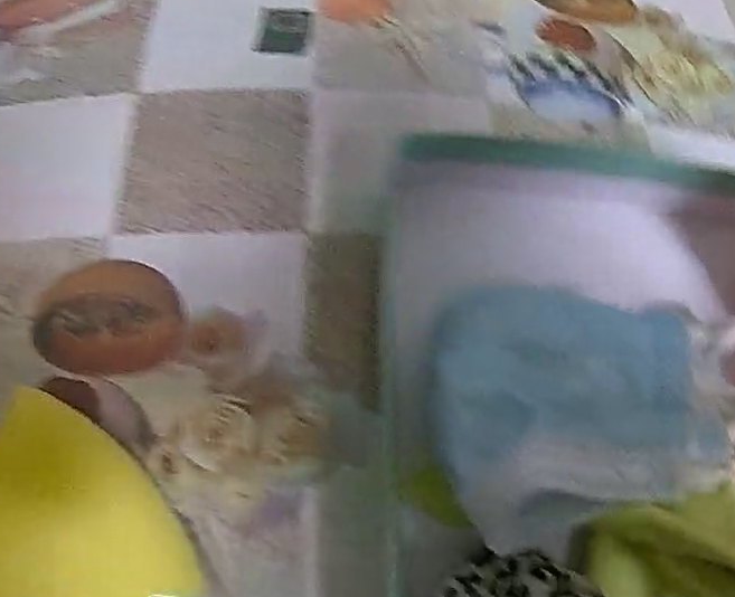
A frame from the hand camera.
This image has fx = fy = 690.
Prompt: camera to the spot at pixel column 644, row 385 distance pls
Response: 177mm

Prompt: Checking: how far is the point at column 29, row 543 from the checked tablecloth at column 236, row 186?
Response: 132mm

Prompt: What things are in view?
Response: Patterned tablecloth, green-edged clear container, several cloths, yellow curved object

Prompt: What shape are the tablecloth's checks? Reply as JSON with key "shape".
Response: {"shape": "square"}

Prompt: please estimate depth for the point at column 29, row 543
Response: 155mm

Prompt: If I'm looking through this camera, how far away is the lime-green cloth at column 681, row 555?
Response: 169mm

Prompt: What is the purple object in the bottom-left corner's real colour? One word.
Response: Yellow

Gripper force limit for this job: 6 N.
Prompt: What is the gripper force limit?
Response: The gripper force limit is 6 N.

